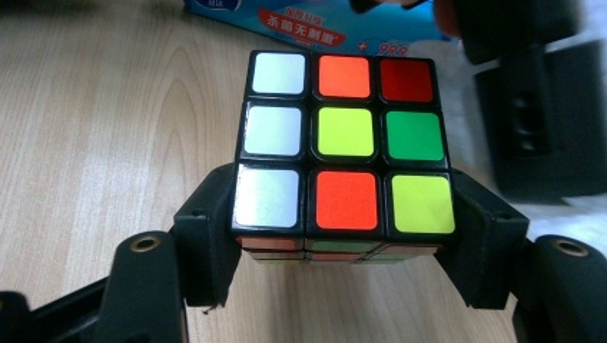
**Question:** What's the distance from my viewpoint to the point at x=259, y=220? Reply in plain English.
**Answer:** That's 6.7 cm.

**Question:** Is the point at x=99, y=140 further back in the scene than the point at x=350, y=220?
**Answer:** yep

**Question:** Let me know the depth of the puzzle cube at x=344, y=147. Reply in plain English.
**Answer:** That's 7.4 cm.

